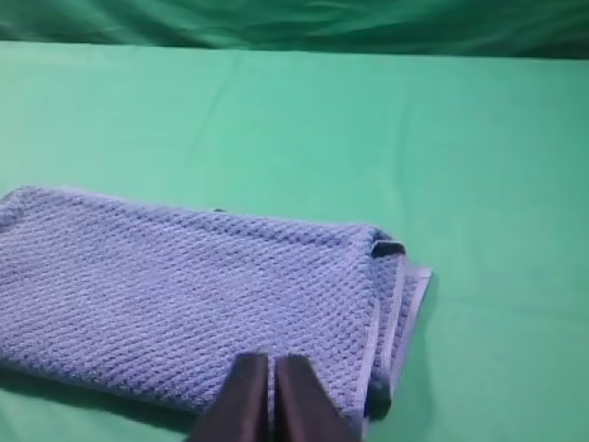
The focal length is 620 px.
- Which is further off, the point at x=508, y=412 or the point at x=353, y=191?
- the point at x=353, y=191
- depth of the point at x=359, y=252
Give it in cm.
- 51.8 centimeters
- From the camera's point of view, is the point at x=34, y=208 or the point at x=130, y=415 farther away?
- the point at x=34, y=208
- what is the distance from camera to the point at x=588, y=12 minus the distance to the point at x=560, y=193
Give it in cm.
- 12.6 centimeters
